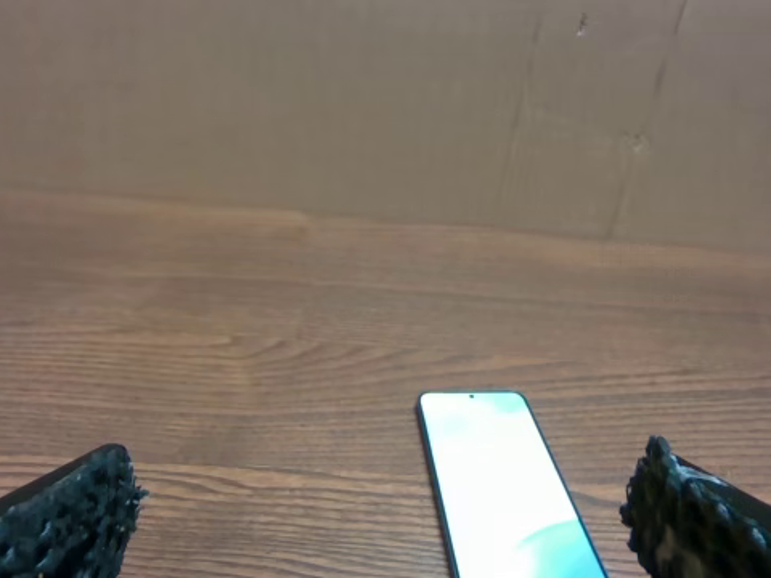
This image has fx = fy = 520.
- For a straight-on approach to the phone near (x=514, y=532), what lateral and vertical repositioning does the gripper need first, in metres? Just the number. Positive means left and down.
= [-0.064, +0.159]
- Going 0.088 m along the direction the fingers point: short of the phone still?
= Yes
